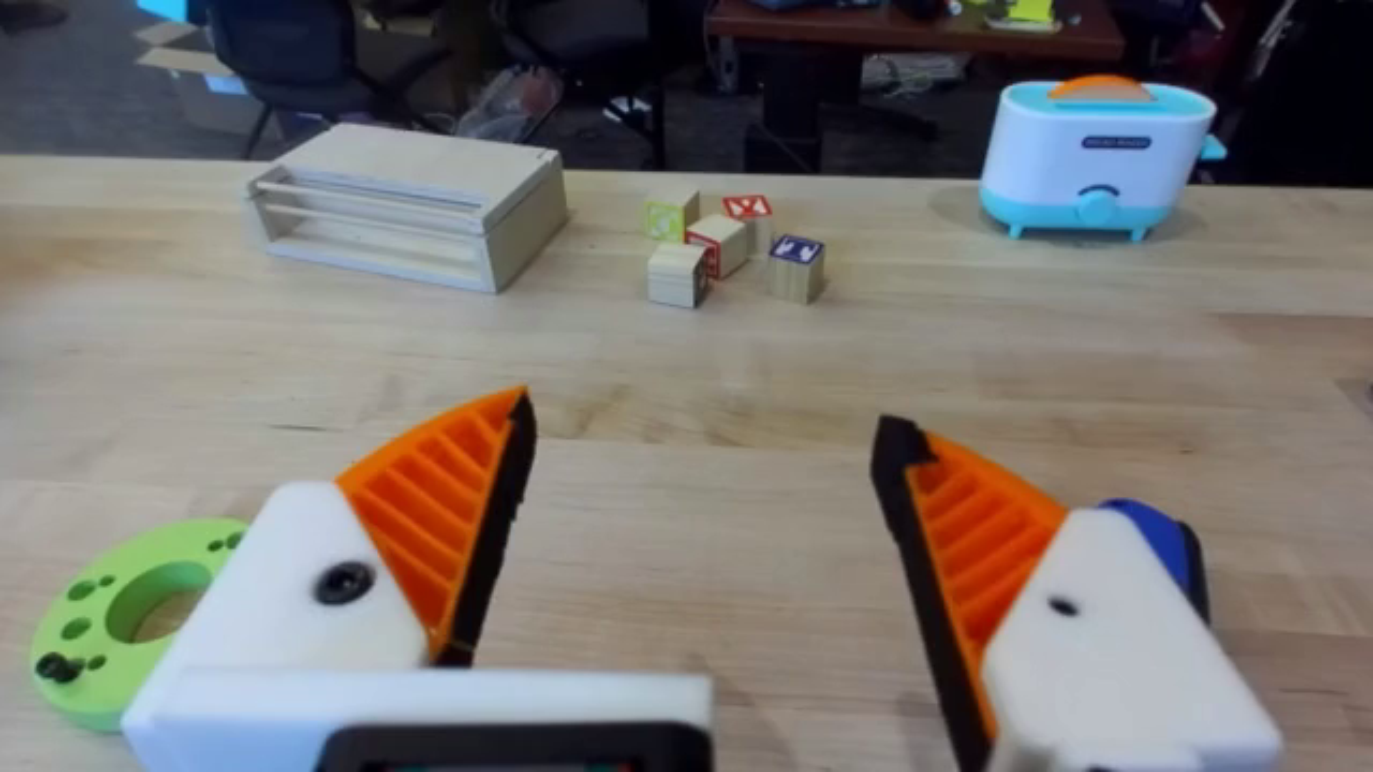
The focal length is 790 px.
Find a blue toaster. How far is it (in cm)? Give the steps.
Pixel: (1099, 157)
Opposite edges: (1098, 231), (1103, 77)
Size in the image = √((1103 − 1098)² + (231 − 77)²) = 154 px
Actual size ≈ 10.1 cm
Depth = focal length × actual size / size in the image = 790 × 10.1 / 154 = 51.8 cm
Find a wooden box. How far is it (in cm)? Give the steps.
Pixel: (408, 204)
Opposite edges: (247, 185), (560, 226)
Size in the image = √((560 − 247)² + (226 − 185)²) = 316 px
Actual size ≈ 20.7 cm
Depth = focal length × actual size / size in the image = 790 × 20.7 / 316 = 51.8 cm
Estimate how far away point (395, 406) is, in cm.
42.8
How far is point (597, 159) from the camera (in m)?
2.689
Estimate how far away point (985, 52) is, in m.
1.276
